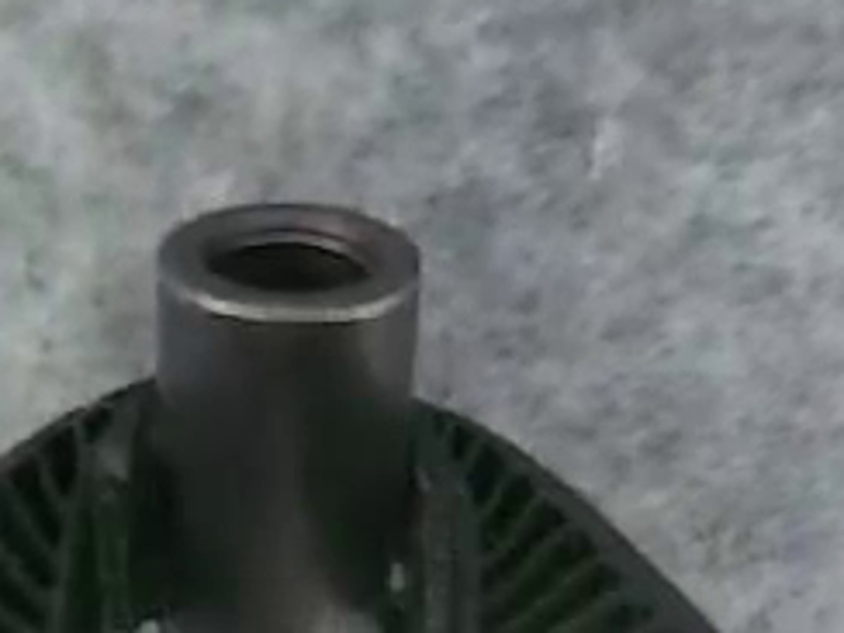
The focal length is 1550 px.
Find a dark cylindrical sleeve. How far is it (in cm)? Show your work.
Location: (285, 378)
Opposite edges: (165, 462), (414, 469)
Apparent span = sqrt((414 - 165)^2 + (469 - 462)^2) = 249 px
Physical span: about 1.8 cm
Depth = focal length * physical span / apparent span = 1550 * 1.8 / 249 = 11.2 cm
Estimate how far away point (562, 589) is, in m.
0.10
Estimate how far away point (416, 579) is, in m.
0.12
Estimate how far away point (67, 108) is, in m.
0.13
